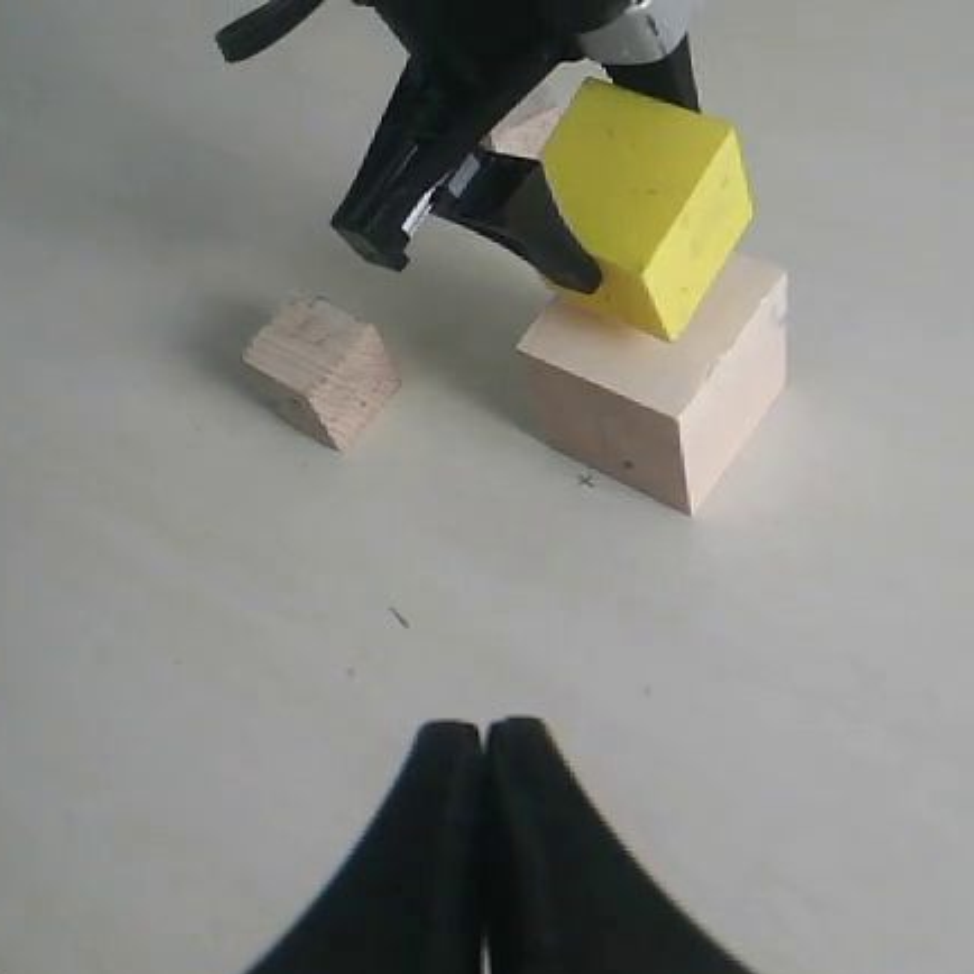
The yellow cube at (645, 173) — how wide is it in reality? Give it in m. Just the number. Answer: 0.075
